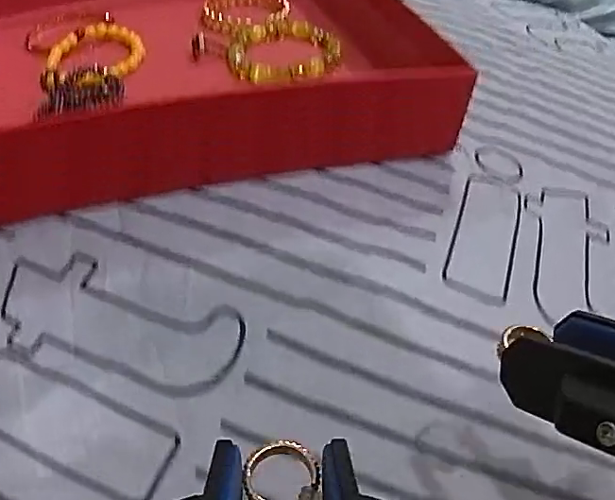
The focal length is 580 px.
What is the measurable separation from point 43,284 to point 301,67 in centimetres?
18.9

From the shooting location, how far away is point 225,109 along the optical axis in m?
0.222

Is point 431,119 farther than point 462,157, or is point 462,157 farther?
point 462,157

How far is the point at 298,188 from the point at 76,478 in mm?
153

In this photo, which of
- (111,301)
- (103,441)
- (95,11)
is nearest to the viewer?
(103,441)

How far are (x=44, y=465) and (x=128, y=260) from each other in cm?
8.8

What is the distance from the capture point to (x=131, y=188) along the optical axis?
236mm

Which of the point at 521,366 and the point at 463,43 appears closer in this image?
the point at 521,366

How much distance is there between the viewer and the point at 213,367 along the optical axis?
0.192 metres

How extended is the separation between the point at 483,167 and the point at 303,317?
136 millimetres

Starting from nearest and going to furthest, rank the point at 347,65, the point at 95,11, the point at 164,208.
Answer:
1. the point at 164,208
2. the point at 347,65
3. the point at 95,11

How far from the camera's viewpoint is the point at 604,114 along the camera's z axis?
0.349 m

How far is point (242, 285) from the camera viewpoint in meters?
0.217

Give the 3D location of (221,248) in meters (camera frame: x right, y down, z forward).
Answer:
(-0.034, -0.001, 0.229)

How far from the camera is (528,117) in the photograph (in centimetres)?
32.9

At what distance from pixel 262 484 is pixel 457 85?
189 mm

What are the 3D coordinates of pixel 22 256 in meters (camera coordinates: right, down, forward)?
(-0.115, 0.001, 0.215)

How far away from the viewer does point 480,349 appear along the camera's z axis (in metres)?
0.210

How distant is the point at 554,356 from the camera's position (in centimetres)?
12.3

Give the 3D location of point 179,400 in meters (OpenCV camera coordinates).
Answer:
(-0.042, 0.049, 0.182)

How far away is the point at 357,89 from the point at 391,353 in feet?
0.357

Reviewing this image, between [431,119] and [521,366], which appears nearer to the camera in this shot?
[521,366]

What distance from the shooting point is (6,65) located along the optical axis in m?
0.315
